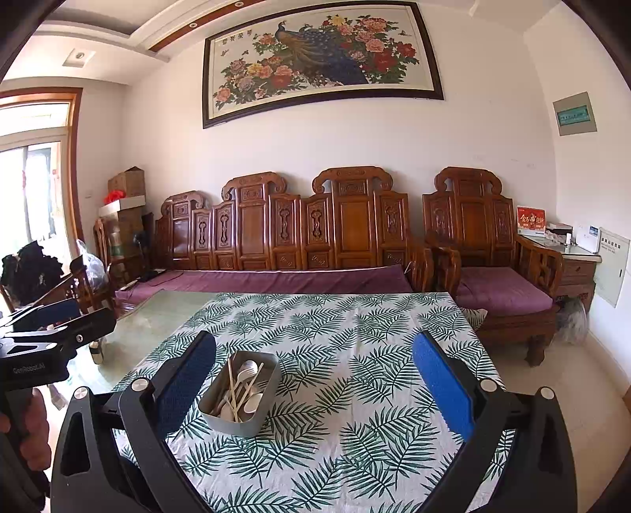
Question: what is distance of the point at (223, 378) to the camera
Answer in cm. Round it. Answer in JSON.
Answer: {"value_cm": 47}

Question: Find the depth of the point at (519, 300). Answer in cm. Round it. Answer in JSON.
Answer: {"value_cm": 83}

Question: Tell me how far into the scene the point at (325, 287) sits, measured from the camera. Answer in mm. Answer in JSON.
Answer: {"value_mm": 1268}

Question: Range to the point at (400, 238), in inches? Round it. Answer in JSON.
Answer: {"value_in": 57}

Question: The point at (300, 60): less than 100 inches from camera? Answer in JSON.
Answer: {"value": true}

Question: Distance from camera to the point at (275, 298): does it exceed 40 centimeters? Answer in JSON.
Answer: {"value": true}

